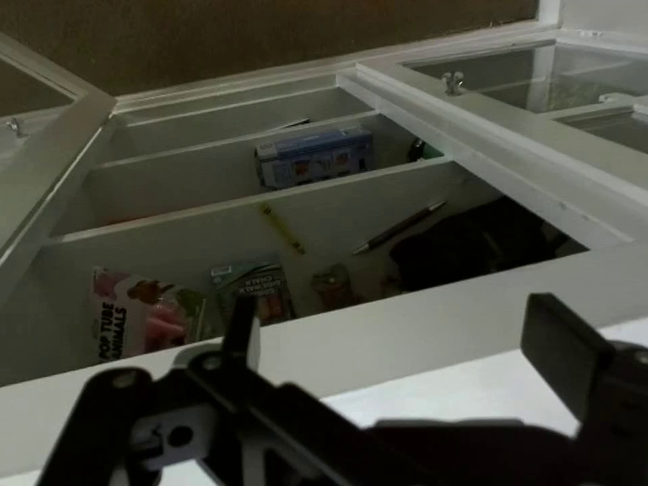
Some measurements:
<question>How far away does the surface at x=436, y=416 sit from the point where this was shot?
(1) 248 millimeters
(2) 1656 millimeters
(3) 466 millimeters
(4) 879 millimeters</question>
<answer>1</answer>
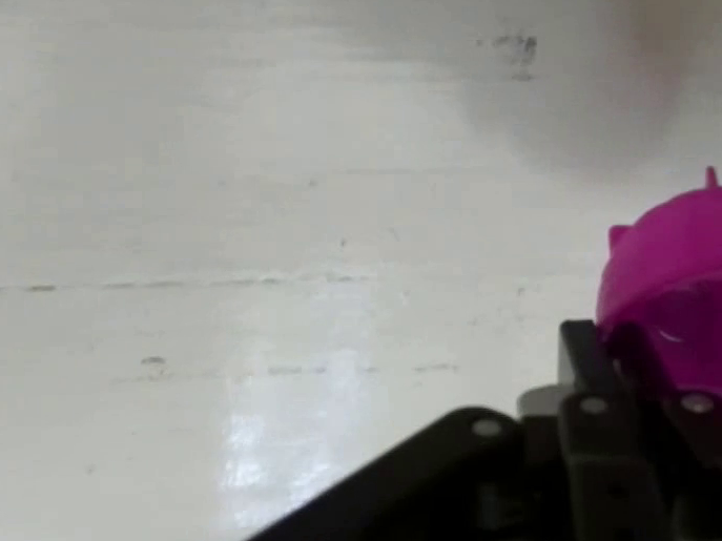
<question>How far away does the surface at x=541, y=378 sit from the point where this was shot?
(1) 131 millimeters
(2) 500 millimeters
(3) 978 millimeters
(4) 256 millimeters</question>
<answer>4</answer>
